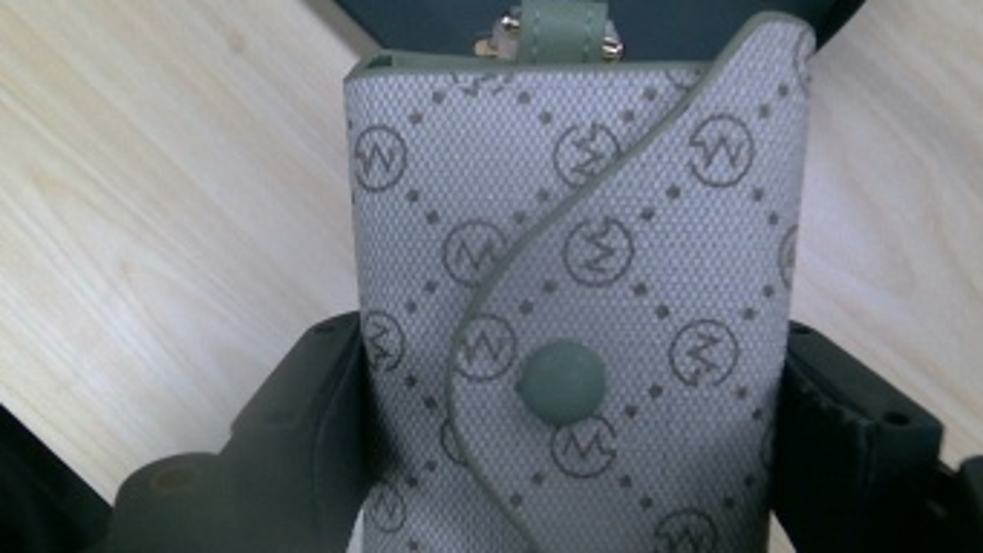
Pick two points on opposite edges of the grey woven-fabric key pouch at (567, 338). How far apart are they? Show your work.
True size ≈ 5.1 cm
Opposite edges: (364, 338), (785, 338)
Apparent size = 785 − 364 = 421 px
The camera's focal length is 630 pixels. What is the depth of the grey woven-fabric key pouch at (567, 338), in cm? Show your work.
Distance from the camera = focal length × true size ÷ apparent size = 630 × 5.1 ÷ 421 = 7.6 cm
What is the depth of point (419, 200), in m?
0.072
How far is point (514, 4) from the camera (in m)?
0.183
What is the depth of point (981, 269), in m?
0.185
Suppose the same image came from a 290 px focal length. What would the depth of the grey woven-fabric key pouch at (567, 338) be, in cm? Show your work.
Distance from the camera = focal length × true size ÷ apparent size = 290 × 5.1 ÷ 421 = 3.5 cm
